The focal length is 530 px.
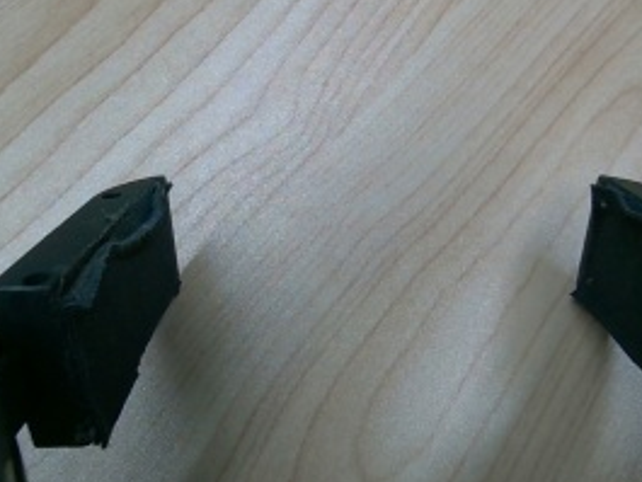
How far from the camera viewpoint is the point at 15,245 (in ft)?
0.369

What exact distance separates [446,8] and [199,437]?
4.37 inches

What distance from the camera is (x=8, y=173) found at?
0.117 meters

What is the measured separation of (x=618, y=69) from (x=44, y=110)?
0.132 m

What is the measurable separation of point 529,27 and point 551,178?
4.0 cm

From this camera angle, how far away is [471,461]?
0.320 ft

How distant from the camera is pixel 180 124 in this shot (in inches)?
4.70

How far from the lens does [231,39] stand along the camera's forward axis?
125 millimetres

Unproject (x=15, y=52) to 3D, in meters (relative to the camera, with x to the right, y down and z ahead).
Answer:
(-0.073, -0.045, 0.125)

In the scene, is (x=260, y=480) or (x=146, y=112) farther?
(x=146, y=112)

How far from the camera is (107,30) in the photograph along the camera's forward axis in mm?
126

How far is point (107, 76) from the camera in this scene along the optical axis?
12.2 cm

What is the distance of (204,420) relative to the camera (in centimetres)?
10.1

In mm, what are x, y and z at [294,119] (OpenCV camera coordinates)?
(-6, -27, 116)

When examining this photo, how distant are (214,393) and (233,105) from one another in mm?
63

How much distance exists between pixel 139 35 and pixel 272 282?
0.228 feet

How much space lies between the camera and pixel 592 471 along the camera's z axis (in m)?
0.097

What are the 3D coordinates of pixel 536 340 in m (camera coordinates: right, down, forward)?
(0.042, 0.019, 0.102)

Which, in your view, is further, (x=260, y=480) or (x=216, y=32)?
(x=216, y=32)

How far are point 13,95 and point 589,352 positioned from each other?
0.447 feet
